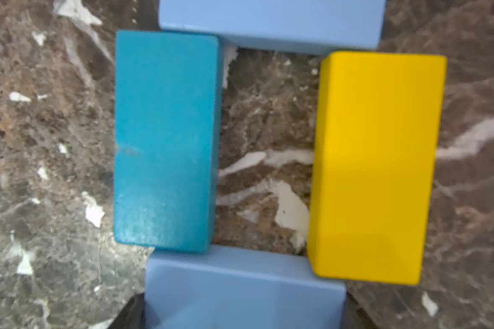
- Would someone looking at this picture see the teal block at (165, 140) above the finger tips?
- Yes.
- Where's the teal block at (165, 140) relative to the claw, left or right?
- Left.
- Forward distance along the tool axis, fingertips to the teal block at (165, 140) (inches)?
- 0.5 inches.
